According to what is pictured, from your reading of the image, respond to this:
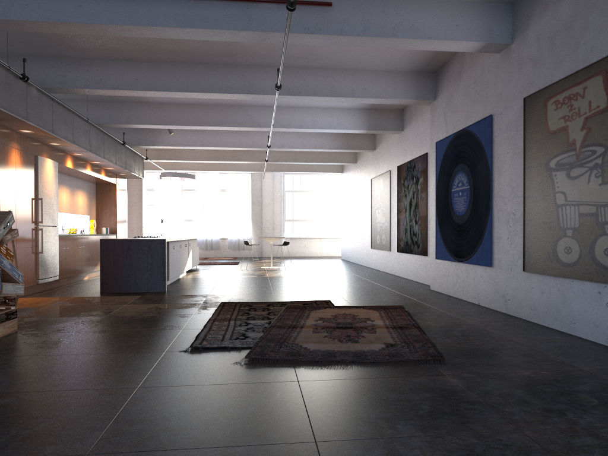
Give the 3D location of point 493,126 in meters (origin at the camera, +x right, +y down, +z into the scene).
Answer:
(2.30, -1.56, 7.26)

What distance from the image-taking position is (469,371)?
401 centimetres

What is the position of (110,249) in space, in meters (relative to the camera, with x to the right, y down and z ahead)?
(-3.85, 0.18, 9.38)

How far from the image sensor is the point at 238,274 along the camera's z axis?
13656 mm

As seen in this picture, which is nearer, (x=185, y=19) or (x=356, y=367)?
(x=356, y=367)

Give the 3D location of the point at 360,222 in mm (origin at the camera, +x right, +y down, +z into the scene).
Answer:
(1144, -571, 17531)

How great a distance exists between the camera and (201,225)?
22.9 meters

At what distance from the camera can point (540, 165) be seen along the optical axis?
19.8ft

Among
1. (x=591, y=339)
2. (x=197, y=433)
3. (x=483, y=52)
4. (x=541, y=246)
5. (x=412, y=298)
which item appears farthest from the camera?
(x=412, y=298)

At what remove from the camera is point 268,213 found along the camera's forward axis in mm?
23267

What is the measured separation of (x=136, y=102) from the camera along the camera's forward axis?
11637 millimetres

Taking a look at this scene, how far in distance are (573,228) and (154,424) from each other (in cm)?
444

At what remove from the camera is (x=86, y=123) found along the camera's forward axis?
1051 centimetres

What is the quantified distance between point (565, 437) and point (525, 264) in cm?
390

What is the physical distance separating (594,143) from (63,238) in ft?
31.8

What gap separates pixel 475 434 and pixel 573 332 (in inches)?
126

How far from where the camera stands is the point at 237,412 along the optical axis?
3099 mm

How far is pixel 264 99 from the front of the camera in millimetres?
9466

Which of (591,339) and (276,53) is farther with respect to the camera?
(276,53)

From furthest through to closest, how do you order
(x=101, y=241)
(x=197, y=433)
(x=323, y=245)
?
(x=323, y=245), (x=101, y=241), (x=197, y=433)

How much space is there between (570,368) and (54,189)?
30.9ft

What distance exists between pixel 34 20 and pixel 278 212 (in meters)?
17.6

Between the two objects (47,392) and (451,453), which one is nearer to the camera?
(451,453)
